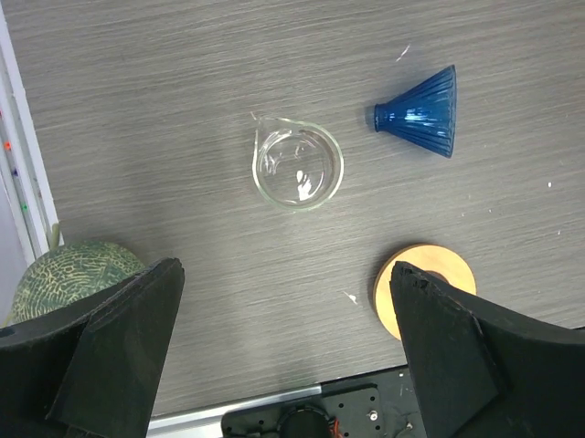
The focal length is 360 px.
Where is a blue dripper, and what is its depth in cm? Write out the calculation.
Pixel: (419, 116)
Opposite edges: (375, 108), (455, 112)
Span in pixels = √((455 − 375)² + (112 − 108)²) = 80 px
Actual span ≈ 8.2 cm
Depth = focal length × actual span ÷ span in pixels = 360 × 8.2 ÷ 80 = 36.9 cm
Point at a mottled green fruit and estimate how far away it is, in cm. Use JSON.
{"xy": [74, 271], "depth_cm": 31.5}
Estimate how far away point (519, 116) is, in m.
0.424
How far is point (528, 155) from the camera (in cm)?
43.0
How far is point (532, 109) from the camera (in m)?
0.424
